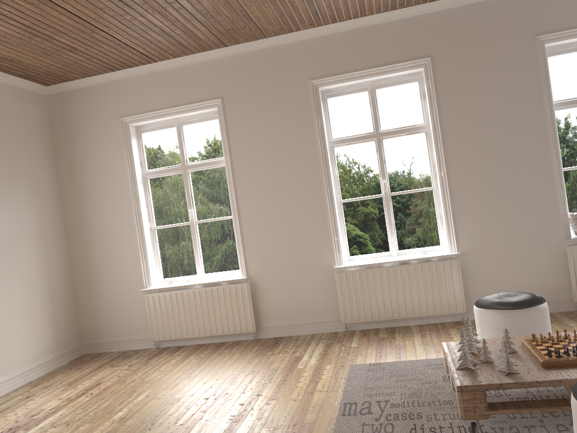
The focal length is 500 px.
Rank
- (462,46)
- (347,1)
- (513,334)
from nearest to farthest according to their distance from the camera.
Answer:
1. (513,334)
2. (347,1)
3. (462,46)

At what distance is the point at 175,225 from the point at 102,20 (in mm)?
2334

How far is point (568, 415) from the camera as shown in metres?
2.67

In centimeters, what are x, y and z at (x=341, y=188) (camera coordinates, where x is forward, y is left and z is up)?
(532, -56, 30)

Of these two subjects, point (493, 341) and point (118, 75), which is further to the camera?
point (118, 75)

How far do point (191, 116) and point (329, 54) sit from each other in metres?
1.67

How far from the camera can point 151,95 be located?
550 cm

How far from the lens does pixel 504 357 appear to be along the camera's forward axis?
2587 mm

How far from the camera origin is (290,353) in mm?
4608

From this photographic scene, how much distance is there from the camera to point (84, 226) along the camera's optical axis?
5.73m

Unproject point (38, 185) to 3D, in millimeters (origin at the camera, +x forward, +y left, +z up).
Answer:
(5429, 2721, 340)

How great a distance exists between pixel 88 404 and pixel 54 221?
2.41 m

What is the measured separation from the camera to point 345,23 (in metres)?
4.98

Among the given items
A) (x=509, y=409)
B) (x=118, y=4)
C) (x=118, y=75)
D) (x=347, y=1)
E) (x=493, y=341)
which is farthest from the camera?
(x=118, y=75)

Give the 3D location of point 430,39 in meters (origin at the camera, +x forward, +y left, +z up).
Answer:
(4.88, -1.39, 1.72)

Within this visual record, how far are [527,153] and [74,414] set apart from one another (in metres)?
4.52

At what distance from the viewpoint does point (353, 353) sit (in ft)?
14.2

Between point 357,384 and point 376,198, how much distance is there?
2.22 metres

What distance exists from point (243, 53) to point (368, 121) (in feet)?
4.92

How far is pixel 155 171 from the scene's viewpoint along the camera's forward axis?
5710 millimetres

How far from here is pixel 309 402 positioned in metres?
3.37

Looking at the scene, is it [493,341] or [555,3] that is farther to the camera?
[555,3]

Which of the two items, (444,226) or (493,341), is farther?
(444,226)
